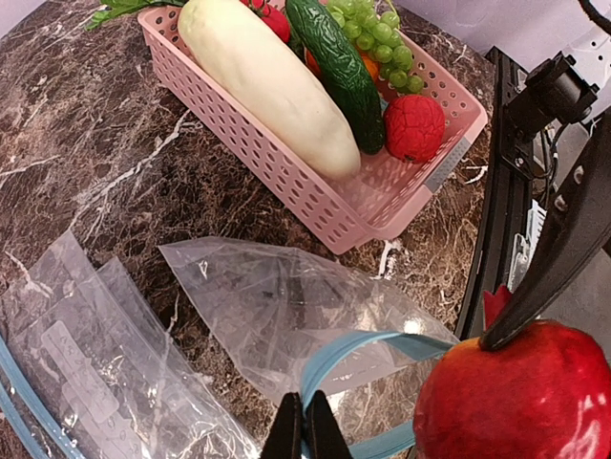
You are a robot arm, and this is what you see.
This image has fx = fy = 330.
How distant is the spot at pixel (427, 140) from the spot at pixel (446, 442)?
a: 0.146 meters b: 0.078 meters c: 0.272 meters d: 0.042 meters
c: 0.272 meters
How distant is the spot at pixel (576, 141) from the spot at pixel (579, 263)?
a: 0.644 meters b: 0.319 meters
a: 0.644 meters
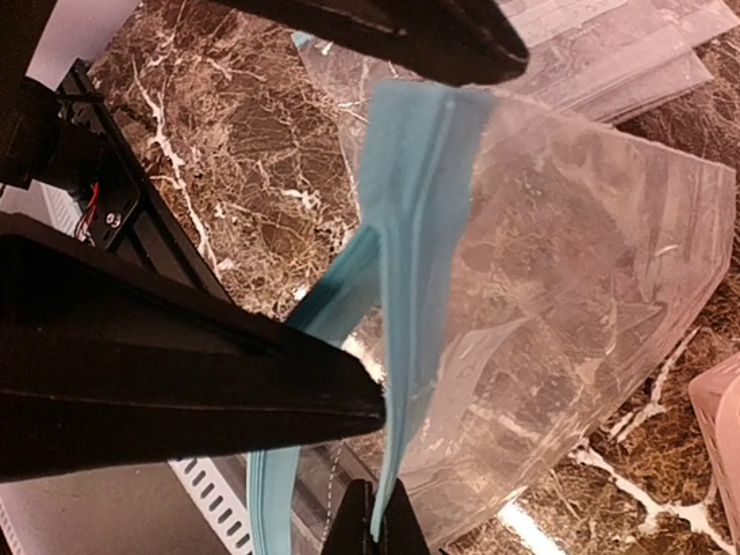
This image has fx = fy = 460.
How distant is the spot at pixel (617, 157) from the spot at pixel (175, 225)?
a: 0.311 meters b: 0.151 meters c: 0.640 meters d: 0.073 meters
a: 0.311 meters
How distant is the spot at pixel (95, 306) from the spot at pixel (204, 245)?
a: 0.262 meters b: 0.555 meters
a: 0.262 meters
